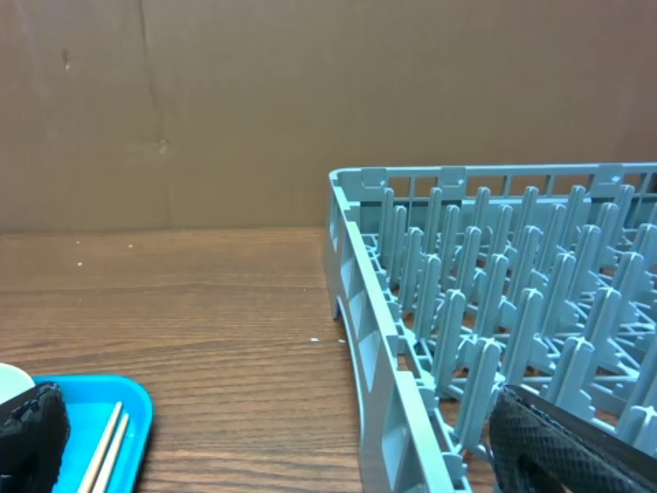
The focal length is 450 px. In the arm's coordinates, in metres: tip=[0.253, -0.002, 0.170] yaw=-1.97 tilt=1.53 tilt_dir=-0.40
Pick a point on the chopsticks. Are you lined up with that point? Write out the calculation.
Chopsticks: pixel (110, 445)
Where the gripper would land if lowered vertically: below the picture
Offset right in the picture ≈ -0.118 m
Offset up in the picture ≈ 0.136 m
Picture right, in the arm's axes = (cos(yaw), sin(yaw)) = (cos(-1.97), sin(-1.97)) = (-0.389, -0.921)
Picture up, in the arm's axes = (-sin(yaw), cos(yaw)) = (0.921, -0.389)
Move = offset right × picture right + offset up × picture up = -0.118 × (-0.389, -0.921) + 0.136 × (0.921, -0.389) = (0.171, 0.056) m
Target = tip + move = (0.253, -0.002) + (0.171, 0.056) = (0.424, 0.054) m
Distance to move = √(0.171² + 0.056²) = 0.180 m
Lined up (within 0.02 m)? 0.180 ≥ 0.02, so no
